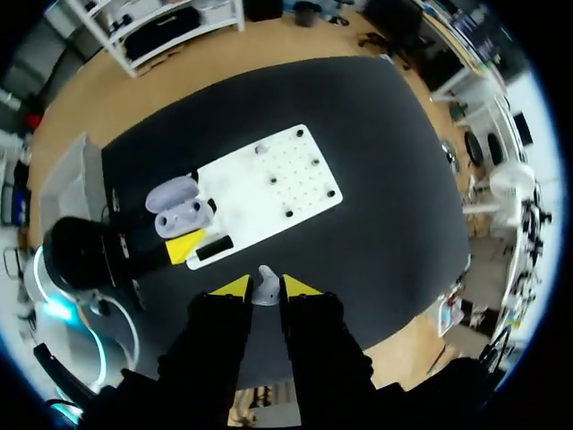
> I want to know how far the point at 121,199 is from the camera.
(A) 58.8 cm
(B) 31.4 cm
(B) 31.4 cm
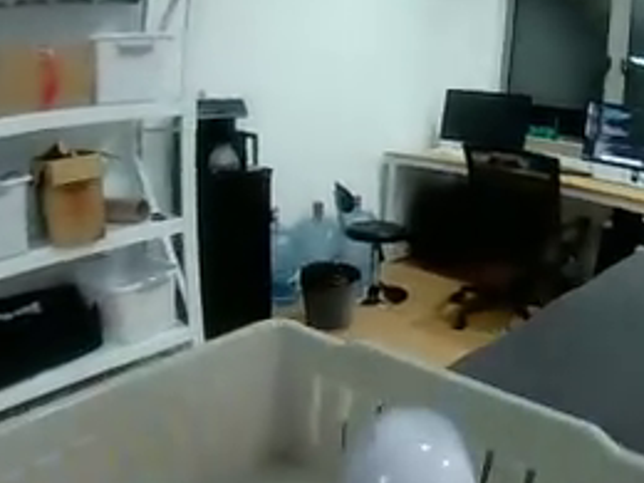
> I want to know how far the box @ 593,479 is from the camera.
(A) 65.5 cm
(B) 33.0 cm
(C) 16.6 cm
(C) 16.6 cm
